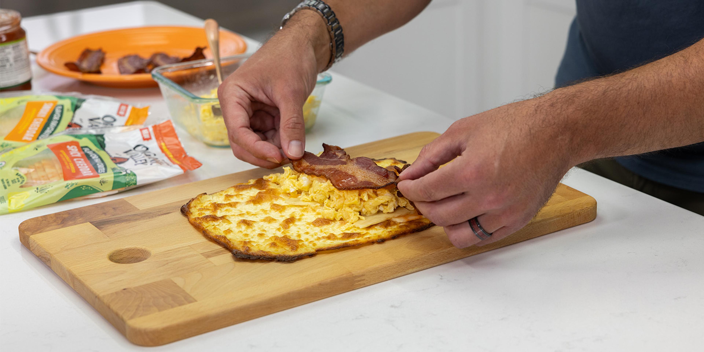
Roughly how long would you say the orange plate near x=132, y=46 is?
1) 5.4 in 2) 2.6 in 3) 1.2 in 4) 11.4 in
4
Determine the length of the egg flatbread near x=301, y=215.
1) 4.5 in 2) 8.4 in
2
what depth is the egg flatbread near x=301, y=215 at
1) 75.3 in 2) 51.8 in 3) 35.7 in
3
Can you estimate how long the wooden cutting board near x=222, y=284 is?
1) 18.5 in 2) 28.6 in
1
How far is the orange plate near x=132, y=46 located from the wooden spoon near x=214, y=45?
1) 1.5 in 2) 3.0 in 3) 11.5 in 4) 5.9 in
3
